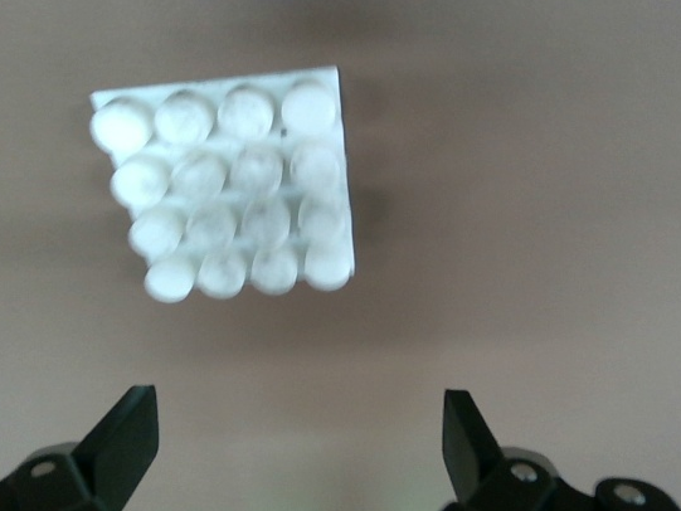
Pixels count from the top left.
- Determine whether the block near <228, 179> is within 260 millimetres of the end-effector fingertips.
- Yes
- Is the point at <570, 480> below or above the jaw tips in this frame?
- Below
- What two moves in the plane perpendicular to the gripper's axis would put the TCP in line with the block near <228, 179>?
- Left: 47 millimetres, up: 71 millimetres
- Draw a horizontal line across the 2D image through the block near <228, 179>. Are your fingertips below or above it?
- Below
